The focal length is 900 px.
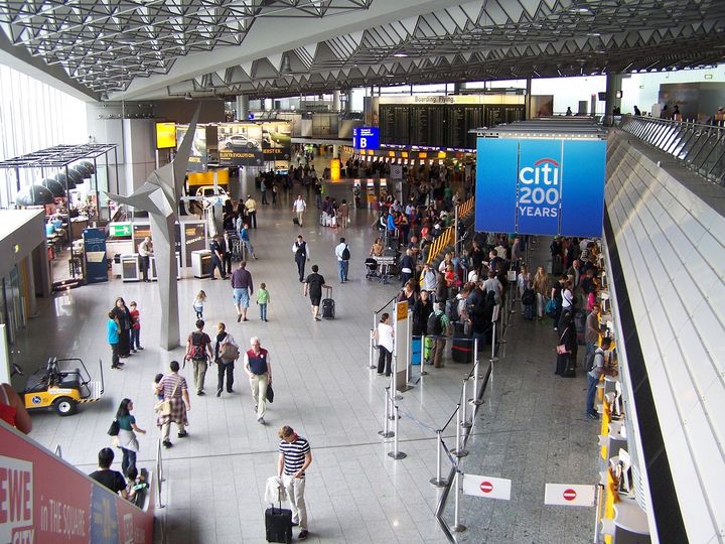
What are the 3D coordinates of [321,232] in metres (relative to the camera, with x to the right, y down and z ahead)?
(-1.60, -1.56, 35.12)

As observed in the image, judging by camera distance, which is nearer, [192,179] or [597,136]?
[597,136]

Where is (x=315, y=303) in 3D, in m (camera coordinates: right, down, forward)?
(-1.02, 0.69, 19.52)

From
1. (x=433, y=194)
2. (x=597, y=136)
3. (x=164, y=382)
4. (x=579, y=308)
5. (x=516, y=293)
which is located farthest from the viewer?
(x=433, y=194)

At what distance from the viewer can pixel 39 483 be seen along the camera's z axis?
389 cm

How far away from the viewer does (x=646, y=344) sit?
6.82 meters

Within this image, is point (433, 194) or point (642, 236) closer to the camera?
point (642, 236)

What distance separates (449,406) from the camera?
13883 millimetres

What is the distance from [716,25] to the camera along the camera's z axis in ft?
87.3

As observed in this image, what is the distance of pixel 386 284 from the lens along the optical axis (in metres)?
24.0

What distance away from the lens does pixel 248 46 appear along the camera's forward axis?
79.7 feet

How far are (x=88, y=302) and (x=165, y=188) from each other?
18.3ft

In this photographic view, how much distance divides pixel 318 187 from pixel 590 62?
16.3 meters

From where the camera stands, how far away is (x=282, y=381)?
15078 millimetres

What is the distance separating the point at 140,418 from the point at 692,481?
10405mm

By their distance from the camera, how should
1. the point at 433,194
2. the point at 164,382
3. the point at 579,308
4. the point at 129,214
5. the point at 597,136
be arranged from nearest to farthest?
the point at 164,382 < the point at 597,136 < the point at 579,308 < the point at 129,214 < the point at 433,194

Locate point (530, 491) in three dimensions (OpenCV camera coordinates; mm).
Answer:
(1982, 2589, 10594)

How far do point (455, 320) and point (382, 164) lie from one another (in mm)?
46107

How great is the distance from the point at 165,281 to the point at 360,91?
63.7 metres

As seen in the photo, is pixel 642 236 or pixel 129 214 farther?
pixel 129 214

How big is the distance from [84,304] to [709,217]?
17.1m

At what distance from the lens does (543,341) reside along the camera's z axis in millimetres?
18250

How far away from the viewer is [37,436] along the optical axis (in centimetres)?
1258
